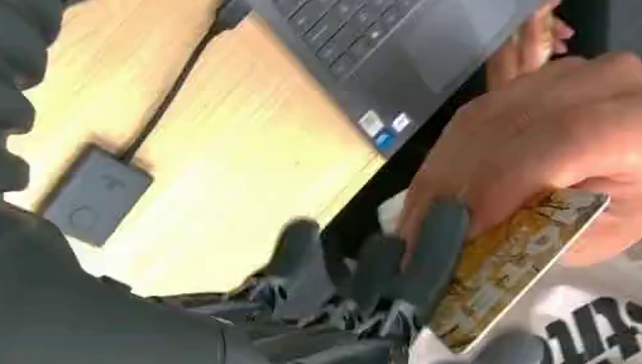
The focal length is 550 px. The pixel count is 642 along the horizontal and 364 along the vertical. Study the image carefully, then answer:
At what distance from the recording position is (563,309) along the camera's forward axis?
0.62 m

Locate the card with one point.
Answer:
(508, 262)

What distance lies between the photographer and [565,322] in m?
0.61

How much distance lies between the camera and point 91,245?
1.483 ft

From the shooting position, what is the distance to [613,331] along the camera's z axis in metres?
0.59
